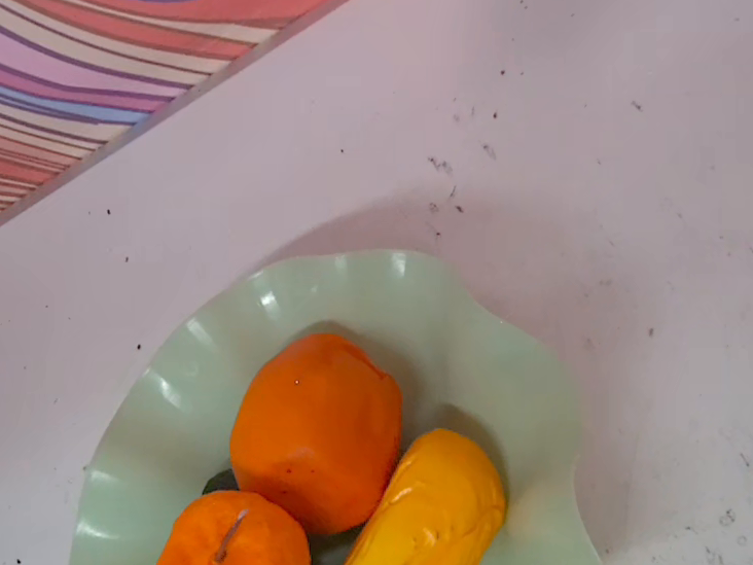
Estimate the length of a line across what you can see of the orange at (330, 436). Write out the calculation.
True size ≈ 6.6 cm
Edges: (251, 385), (390, 475)
Size in the image = √((390 - 251)² + (475 - 385)²) = 166 px
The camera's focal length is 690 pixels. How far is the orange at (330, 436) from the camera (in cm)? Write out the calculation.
Distance = focal length × true size / size in the image = 690 × 6.6 / 166 = 27.4 cm
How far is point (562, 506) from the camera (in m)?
0.226
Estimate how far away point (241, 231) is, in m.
0.425
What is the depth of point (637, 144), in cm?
33.3
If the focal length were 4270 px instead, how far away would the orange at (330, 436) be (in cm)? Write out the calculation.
Distance = focal length × true size / size in the image = 4270 × 6.6 / 166 = 169.8 cm
